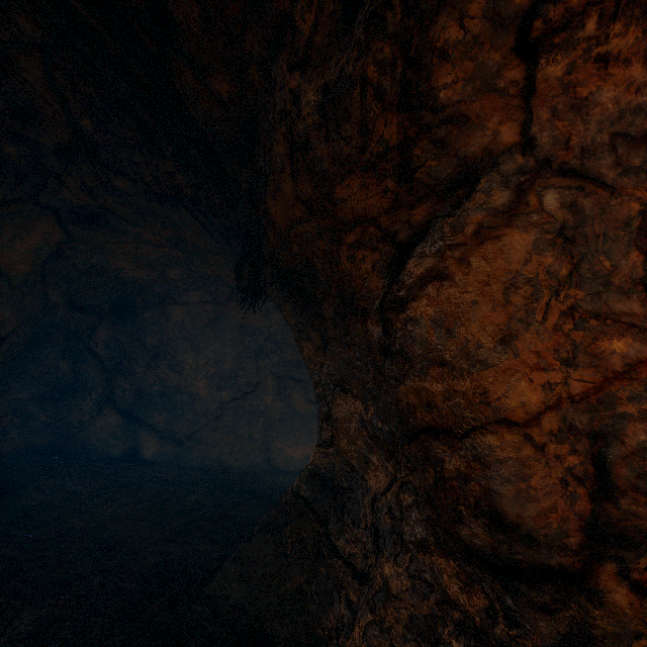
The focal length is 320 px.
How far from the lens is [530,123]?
59.5 inches

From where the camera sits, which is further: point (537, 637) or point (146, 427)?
point (146, 427)

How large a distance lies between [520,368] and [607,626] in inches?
40.5

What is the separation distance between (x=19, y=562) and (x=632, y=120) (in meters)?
5.84

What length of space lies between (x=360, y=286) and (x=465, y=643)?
6.54ft

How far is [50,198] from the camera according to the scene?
15.2ft

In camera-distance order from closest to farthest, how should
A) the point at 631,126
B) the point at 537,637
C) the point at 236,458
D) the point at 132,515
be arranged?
1. the point at 537,637
2. the point at 631,126
3. the point at 132,515
4. the point at 236,458

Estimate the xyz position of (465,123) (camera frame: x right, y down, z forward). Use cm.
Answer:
(71, -100, 161)

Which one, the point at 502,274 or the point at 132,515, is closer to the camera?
the point at 502,274

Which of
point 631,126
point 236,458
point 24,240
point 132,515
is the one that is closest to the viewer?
point 631,126

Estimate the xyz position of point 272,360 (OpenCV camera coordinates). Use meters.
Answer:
(-1.49, 1.07, 9.41)

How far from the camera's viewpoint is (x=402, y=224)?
1.99 metres

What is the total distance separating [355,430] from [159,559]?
106 inches

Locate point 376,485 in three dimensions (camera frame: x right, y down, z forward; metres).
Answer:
(0.48, 1.46, 2.92)

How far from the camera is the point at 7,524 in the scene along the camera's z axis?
4168mm

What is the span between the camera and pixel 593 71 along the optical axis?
141 cm

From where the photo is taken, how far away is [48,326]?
7199 mm

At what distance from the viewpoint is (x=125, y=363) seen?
8.19 metres

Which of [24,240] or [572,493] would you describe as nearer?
[572,493]

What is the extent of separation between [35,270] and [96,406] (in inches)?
147

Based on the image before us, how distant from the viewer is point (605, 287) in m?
1.44

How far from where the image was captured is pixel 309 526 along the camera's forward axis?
3.33 m

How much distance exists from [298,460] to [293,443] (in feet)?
1.54
